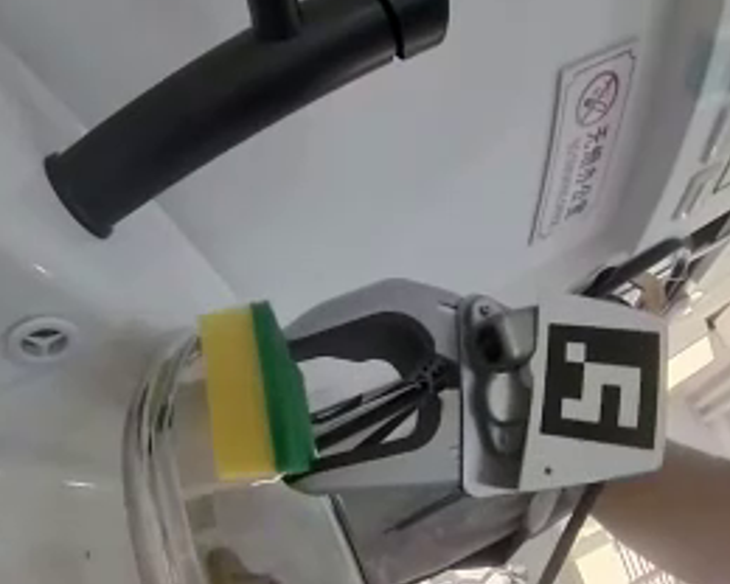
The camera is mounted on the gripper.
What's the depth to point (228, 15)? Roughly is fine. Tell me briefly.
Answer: About 23 cm from the camera.
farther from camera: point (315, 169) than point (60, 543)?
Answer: yes
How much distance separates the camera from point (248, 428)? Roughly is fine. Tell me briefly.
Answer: It's about 16 cm away.
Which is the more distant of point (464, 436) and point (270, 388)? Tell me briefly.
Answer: Point (464, 436) sits farther back.
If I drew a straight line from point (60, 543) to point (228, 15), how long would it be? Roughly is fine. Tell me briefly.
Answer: About 33 cm apart.
